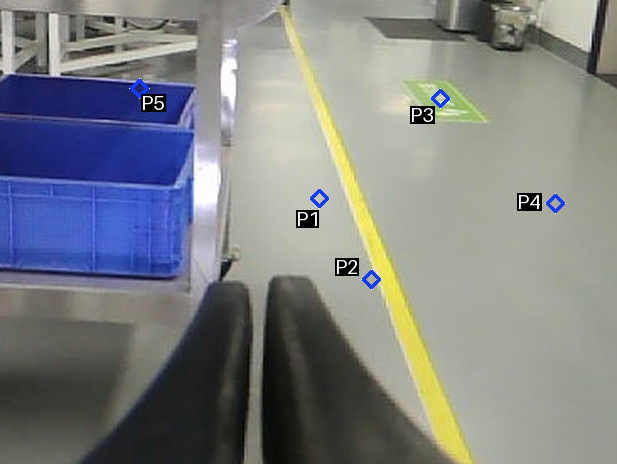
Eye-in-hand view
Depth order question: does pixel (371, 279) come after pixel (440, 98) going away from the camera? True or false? False
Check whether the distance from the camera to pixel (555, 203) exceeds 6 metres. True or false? False
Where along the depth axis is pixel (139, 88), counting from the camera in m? In this image, the depth of pixel (139, 88) is roughly 1.74 metres.
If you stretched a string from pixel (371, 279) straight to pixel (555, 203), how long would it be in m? The straight-line distance between pixel (371, 279) and pixel (555, 203) is 0.94 metres.
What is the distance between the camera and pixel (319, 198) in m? Pixel (319, 198) is at a depth of 2.73 metres.
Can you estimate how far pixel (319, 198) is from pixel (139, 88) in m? The straight-line distance between pixel (139, 88) and pixel (319, 198) is 1.08 metres.
